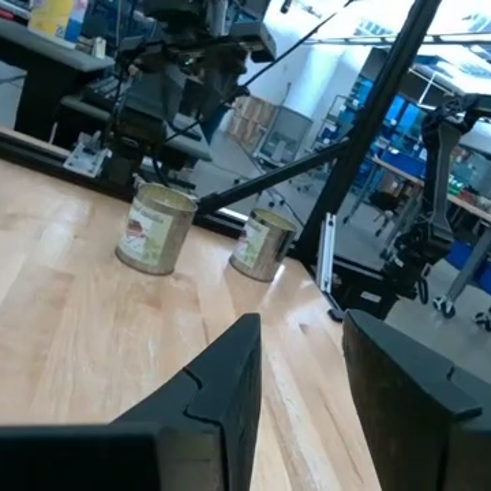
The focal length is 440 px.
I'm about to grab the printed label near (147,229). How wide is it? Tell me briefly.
Somewhere near 4.9 centimeters.
